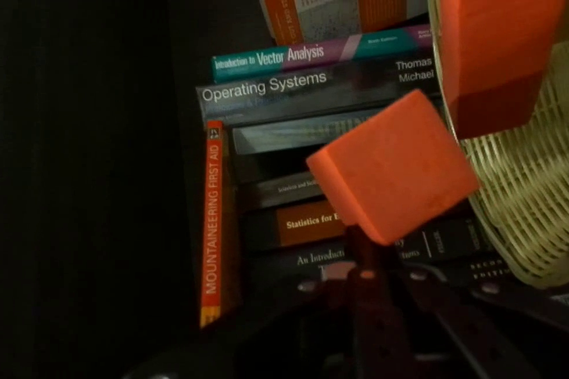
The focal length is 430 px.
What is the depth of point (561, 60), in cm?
25.2
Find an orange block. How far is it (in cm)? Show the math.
Location: (393, 174)
Edge pixels: (335, 209), (451, 137)
Size in the image = sqrt((451 - 335)^2 + (209 - 137)^2) = 137 px
Actual size: about 4.8 cm
Distance from the camera = focal length * actual size / size in the image = 430 * 4.8 / 137 = 15.1 cm
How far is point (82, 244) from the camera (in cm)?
29.6
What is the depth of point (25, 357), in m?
0.226
